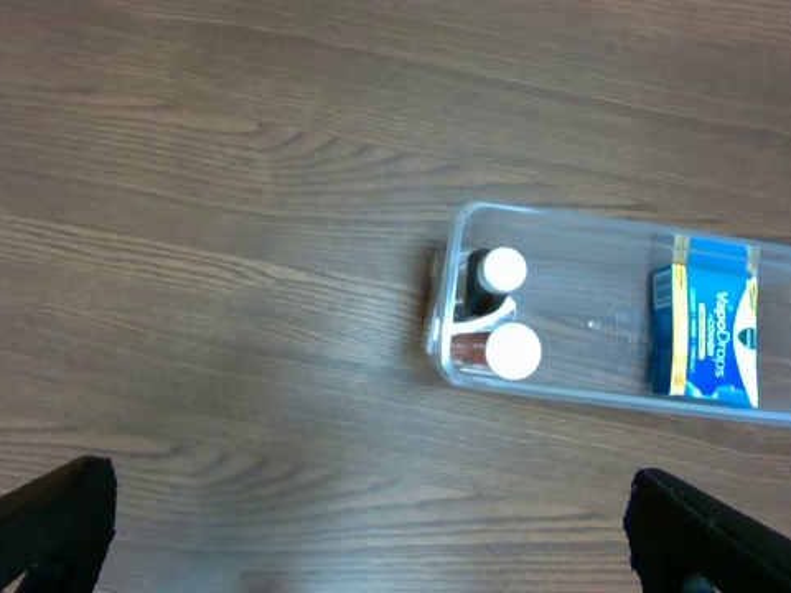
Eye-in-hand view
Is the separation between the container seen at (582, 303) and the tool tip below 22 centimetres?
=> nope
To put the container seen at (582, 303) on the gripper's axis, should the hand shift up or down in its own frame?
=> down
